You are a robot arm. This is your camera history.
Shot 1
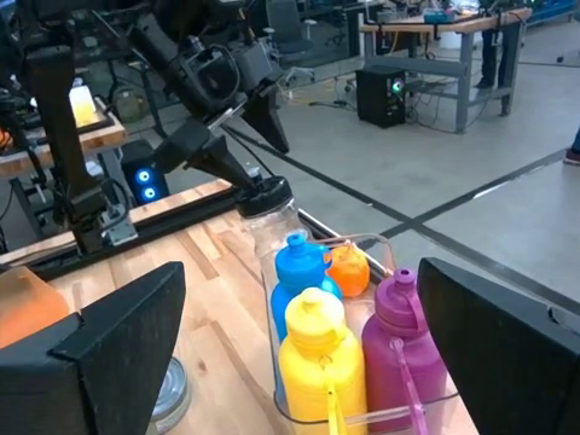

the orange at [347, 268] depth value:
0.57 m.
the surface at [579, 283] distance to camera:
1.78 m.
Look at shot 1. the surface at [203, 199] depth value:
0.89 m.
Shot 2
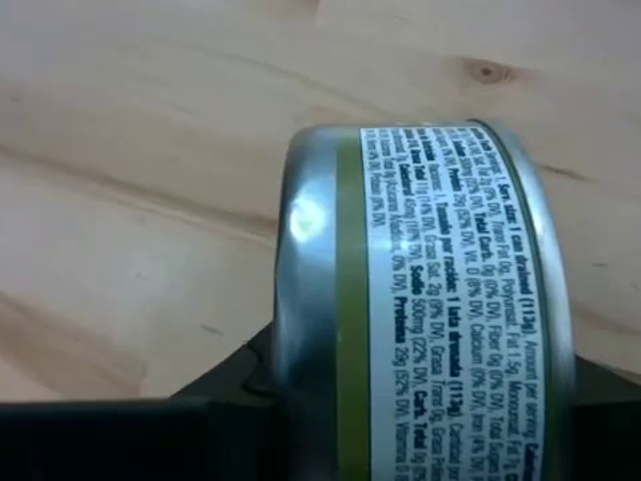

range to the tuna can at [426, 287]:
0.06 m.
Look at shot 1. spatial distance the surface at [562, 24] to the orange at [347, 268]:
6.44 m.
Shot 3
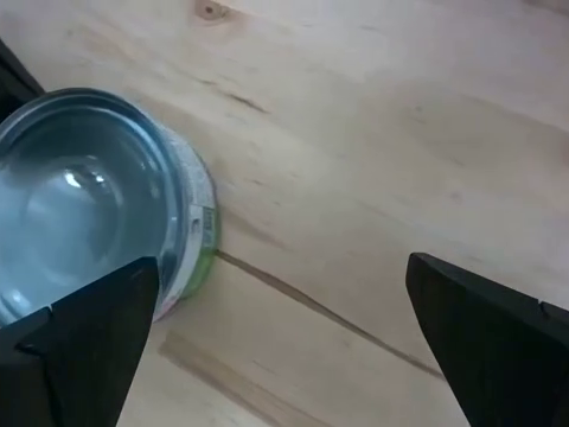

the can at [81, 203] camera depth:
0.13 m.
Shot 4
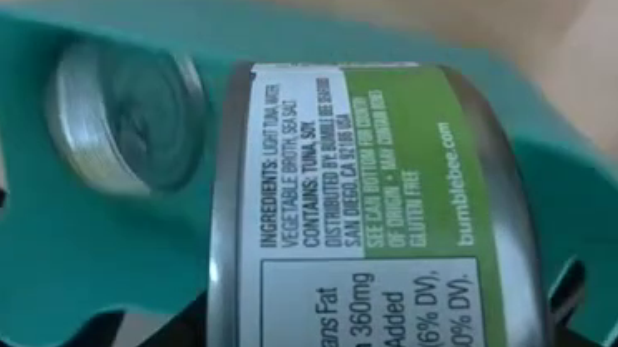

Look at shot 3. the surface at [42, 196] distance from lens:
0.13 m.
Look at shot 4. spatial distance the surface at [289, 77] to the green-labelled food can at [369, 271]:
0.03 m.
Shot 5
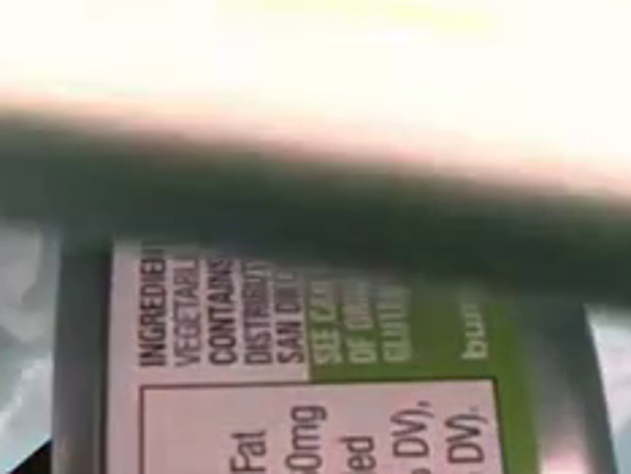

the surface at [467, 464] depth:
0.06 m.
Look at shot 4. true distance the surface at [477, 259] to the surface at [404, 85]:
0.03 m.
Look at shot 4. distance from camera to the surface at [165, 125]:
0.29 m.
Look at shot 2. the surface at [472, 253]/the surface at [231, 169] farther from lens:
The surface at [231, 169].
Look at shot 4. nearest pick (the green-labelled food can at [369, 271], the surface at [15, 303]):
The green-labelled food can at [369, 271].
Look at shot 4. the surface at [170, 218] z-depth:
0.33 m.
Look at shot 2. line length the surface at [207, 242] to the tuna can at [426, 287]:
0.12 m.
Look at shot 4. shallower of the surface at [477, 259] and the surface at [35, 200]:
The surface at [477, 259].
